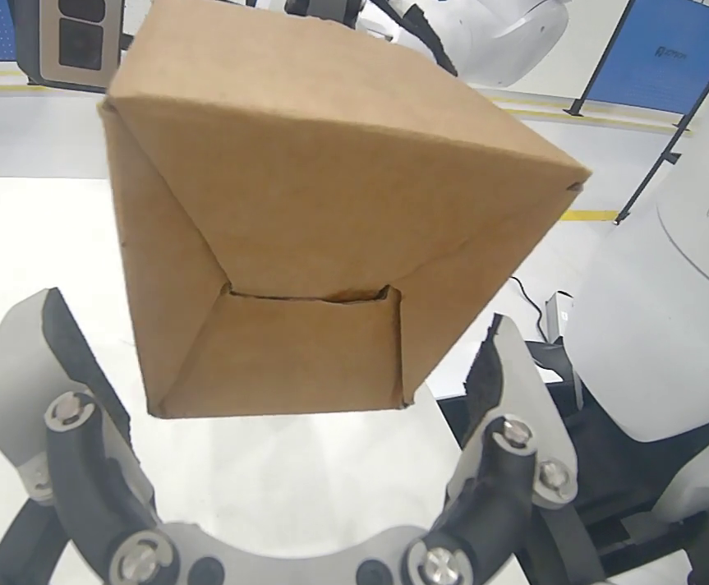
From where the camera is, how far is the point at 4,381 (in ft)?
0.209

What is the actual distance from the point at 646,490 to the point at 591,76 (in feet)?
13.617

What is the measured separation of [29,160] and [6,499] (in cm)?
207.5

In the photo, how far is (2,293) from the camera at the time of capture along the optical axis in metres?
0.364

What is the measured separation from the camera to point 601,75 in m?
3.727

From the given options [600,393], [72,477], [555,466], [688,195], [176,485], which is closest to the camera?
[72,477]

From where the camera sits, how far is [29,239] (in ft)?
1.416

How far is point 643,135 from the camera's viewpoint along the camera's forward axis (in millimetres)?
3639

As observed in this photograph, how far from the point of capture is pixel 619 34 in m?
3.477

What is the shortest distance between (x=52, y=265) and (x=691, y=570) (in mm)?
973

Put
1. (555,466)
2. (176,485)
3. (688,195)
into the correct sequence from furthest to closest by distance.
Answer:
(688,195) → (176,485) → (555,466)

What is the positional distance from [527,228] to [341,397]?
7.0 cm

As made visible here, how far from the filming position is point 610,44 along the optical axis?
3.532 m

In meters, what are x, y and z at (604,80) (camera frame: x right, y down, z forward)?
(2.228, -1.890, 3.766)

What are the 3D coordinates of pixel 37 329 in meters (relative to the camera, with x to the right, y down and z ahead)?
(-0.066, 0.008, 0.072)

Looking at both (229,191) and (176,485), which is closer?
(229,191)

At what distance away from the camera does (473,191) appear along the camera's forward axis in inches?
2.97

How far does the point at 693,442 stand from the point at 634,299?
7.97 inches

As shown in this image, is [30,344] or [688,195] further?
[688,195]

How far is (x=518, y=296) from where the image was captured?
1.647 meters

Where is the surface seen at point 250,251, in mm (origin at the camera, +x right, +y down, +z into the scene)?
(-20, -8, 72)

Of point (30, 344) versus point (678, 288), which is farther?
point (678, 288)

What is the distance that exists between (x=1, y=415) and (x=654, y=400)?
0.470 m
